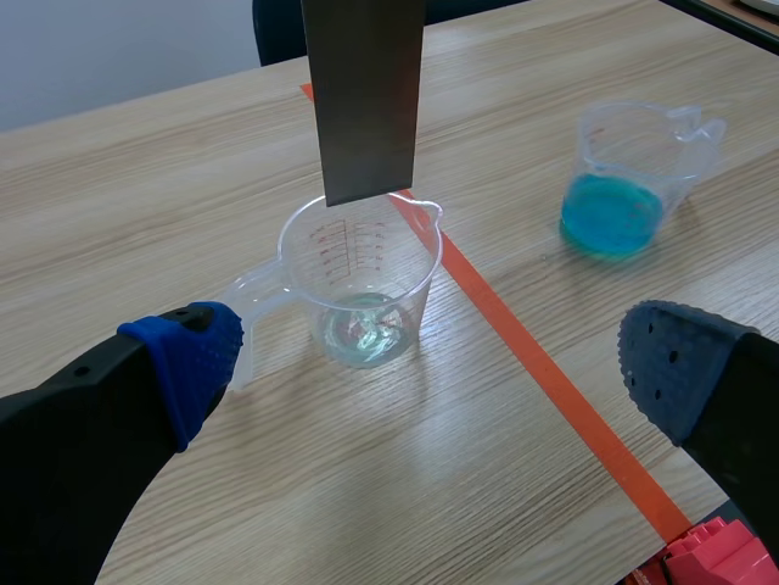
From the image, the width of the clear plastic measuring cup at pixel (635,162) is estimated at 8 cm.
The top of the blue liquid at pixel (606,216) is 7 cm above the table.
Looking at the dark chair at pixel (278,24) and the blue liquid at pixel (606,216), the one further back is the dark chair.
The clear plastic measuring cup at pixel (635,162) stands 9 cm high.
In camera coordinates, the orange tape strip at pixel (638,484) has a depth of 28 cm.
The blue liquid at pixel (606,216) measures 7 cm across.
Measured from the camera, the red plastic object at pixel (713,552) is 22 cm away.
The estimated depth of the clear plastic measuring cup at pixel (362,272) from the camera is 36 cm.
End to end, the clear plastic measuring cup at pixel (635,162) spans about 12 cm.
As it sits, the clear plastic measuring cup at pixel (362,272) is 9 cm tall.
